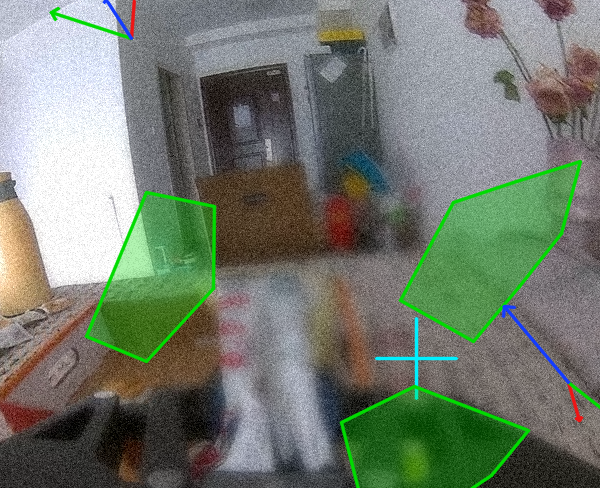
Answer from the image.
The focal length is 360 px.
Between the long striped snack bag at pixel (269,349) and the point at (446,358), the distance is 31 cm.
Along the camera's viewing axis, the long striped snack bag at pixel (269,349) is 11 cm out.
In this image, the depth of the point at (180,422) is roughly 7 cm.
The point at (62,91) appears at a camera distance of 243 cm.
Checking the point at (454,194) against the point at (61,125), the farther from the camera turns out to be the point at (61,125).
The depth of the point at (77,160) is 259 cm.
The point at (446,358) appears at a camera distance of 36 cm.
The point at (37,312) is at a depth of 59 cm.
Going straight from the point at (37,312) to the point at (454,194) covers 157 cm.
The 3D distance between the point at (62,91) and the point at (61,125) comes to 30 cm.
